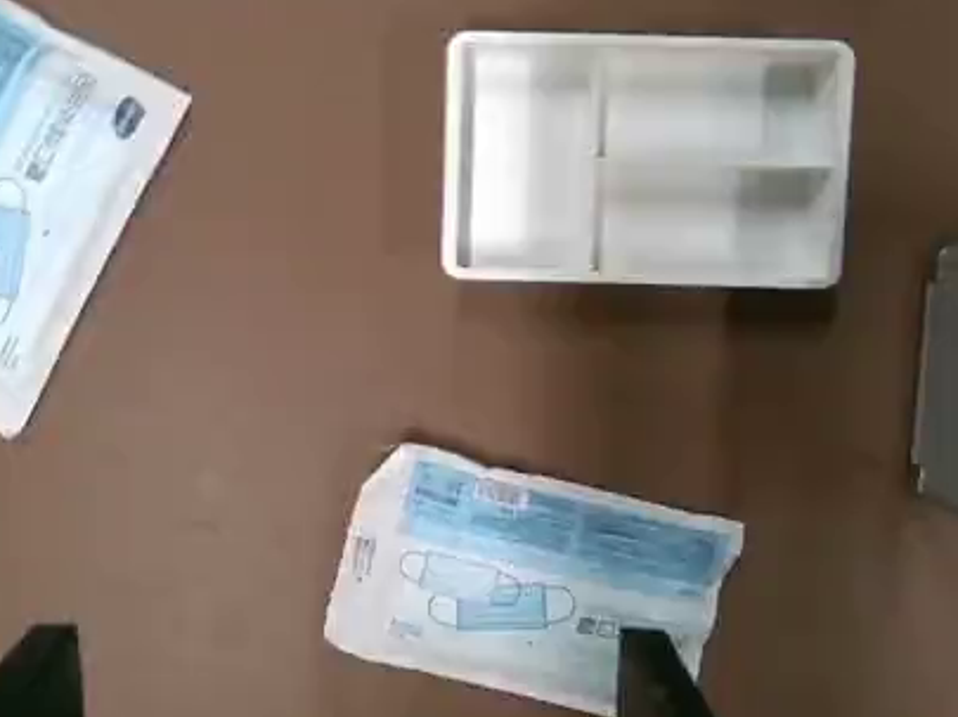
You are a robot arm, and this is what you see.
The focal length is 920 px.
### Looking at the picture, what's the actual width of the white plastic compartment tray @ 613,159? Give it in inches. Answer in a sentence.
My estimate is 5.8 inches.

